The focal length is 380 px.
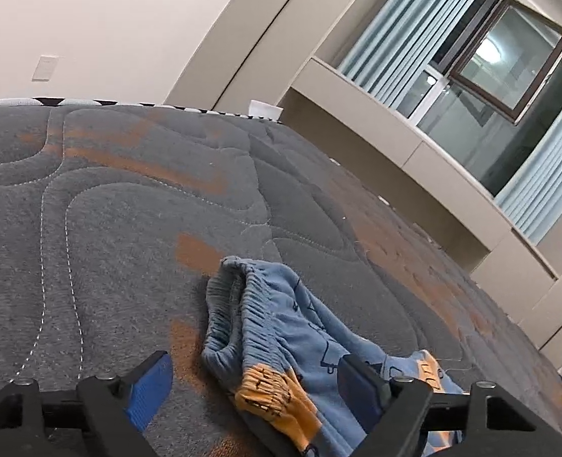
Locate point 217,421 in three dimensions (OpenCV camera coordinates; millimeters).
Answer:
(-27, 81, 145)

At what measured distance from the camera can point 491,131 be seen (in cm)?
245.0

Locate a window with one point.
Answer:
(501, 69)

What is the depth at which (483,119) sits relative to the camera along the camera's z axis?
2.44 metres

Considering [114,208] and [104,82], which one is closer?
[114,208]

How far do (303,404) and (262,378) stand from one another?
0.066ft

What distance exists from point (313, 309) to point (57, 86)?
4.767 feet

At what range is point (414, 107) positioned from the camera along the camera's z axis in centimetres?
232.4

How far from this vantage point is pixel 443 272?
3.302 ft

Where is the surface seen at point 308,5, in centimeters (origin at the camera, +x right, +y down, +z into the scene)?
(15.3, -114.6, 170.6)

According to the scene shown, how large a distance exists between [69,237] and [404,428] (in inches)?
7.57

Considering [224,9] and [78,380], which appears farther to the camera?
[224,9]

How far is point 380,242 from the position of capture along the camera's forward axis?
72.5 centimetres

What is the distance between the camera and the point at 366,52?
209.5 centimetres

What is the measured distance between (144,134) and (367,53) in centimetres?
206.2

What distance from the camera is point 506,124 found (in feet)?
7.95

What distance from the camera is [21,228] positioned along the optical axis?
0.553 ft
